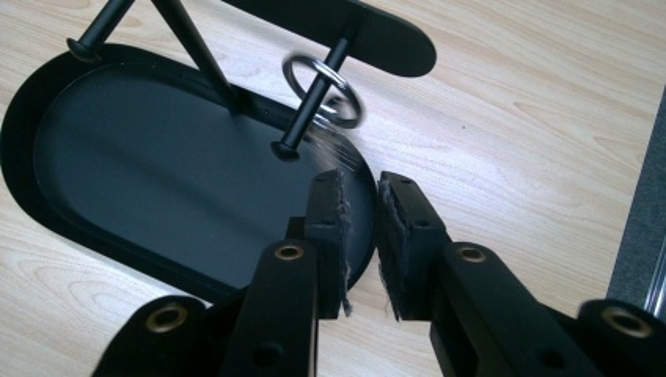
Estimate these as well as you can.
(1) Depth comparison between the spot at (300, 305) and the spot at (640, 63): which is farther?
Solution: spot at (640, 63)
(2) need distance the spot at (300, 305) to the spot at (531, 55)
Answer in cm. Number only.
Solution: 33.6
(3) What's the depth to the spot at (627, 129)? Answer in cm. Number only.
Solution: 29.5
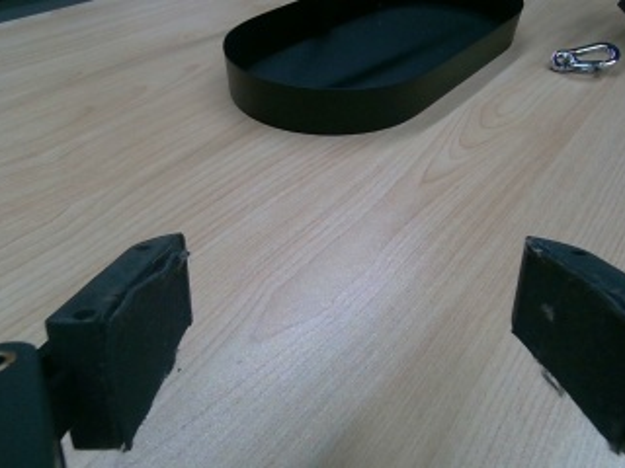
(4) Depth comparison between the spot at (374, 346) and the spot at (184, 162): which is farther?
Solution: spot at (184, 162)
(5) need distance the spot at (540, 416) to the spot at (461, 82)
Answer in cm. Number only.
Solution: 25.2
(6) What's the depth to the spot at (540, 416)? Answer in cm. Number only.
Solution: 13.9
